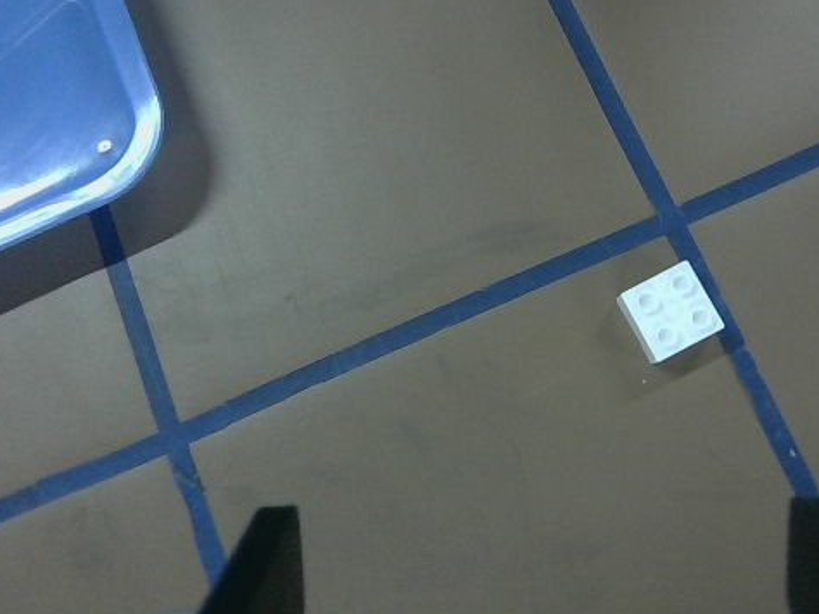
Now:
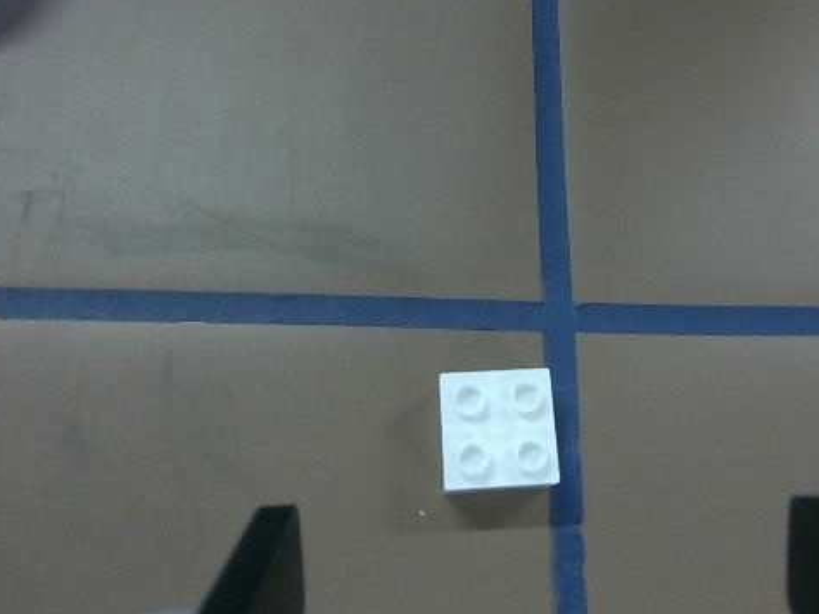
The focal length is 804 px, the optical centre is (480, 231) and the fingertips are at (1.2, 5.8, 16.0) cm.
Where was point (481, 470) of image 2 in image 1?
[674, 341]
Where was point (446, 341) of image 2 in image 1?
[608, 269]
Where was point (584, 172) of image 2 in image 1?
[642, 109]
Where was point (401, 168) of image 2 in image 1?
[519, 166]
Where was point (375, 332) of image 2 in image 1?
[559, 284]
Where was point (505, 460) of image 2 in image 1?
[686, 328]
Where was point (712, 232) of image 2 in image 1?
[746, 112]
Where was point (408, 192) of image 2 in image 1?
[533, 180]
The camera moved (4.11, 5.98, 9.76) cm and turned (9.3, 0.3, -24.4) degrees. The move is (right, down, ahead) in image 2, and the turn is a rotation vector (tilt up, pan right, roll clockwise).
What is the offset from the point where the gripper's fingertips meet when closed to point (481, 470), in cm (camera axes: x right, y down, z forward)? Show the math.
Match in image 1: (674, 341)
Lens distortion: small
Without the rotation = (674, 341) rotated by (-9.3, -0.3, 24.4) degrees = (584, 548)
Shift in x = 584 - 481 = 103 px
Pixels from centre = 584 - 480 = 104 px
Depth = (focal length · move right - pixels from centre · move ahead) / shift = (804 · 4.11 - 104 · 9.76) / 103 = (3304.44 - 1015.04) / 103 = 2289.4 / 103 = 22.2 cm
Right of the camera = (x - centre x) · depth / focal length = (481 - 480) · 22.2 / 804 = 0.0 cm
Down from the camera = (y - centre y) · depth / focal length = (470 - 231) · 22.2 / 804 = 6.6 cm
Offset = (right, down, depth) - fingertips = (0.0, 6.6, 22.2) - (1.2, 5.8, 16.0) = (-1.2, 0.8, 6.2) cm
If I closed now, would that point be between the fingertips? no
